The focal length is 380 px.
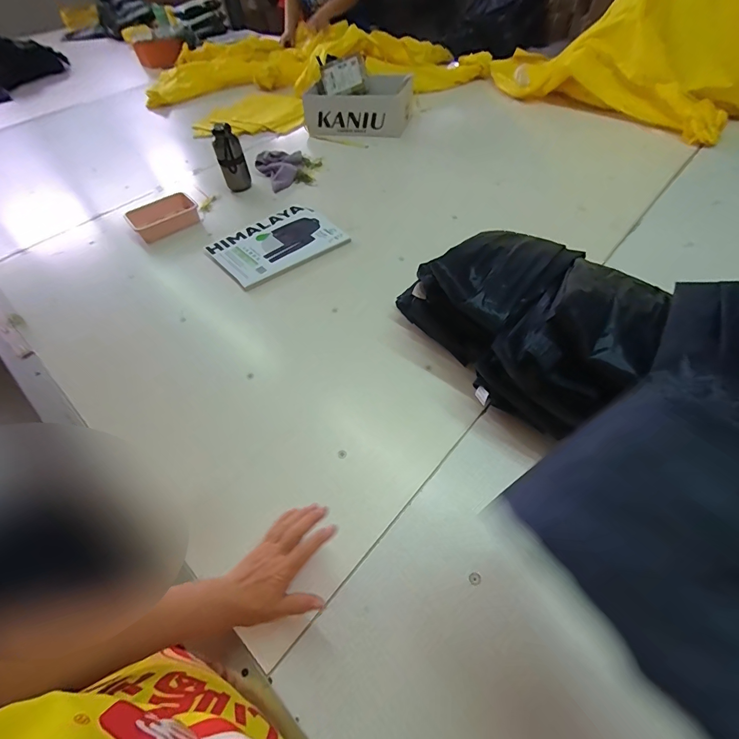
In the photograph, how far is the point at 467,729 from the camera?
39.1cm

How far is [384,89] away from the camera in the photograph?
1.389 metres

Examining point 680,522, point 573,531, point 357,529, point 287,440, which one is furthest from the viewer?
point 287,440

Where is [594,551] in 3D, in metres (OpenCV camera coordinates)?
(0.158, 0.127, 0.263)

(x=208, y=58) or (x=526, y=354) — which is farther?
(x=208, y=58)

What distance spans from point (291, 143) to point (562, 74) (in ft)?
3.295

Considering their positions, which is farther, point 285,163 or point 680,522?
point 285,163

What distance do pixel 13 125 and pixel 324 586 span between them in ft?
6.924

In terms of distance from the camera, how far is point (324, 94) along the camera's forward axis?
4.416 feet

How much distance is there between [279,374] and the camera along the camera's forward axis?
0.697 metres

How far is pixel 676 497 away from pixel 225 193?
1.245 m

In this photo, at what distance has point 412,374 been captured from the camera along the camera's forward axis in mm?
671

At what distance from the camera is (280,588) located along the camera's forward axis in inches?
16.21

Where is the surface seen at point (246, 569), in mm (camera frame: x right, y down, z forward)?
(-141, 230, 430)

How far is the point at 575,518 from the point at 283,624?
14.19 inches

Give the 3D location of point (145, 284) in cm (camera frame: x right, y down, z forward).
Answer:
(-52.3, -19.8, 87.7)

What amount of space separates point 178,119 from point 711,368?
212.6 cm

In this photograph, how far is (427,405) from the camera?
0.637m

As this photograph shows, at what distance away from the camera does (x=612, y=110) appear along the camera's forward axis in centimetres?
130.4

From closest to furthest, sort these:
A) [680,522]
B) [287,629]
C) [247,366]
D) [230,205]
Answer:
[680,522], [287,629], [247,366], [230,205]

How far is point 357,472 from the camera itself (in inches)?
22.38

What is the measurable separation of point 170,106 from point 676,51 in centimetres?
190.8

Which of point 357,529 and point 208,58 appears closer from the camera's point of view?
point 357,529
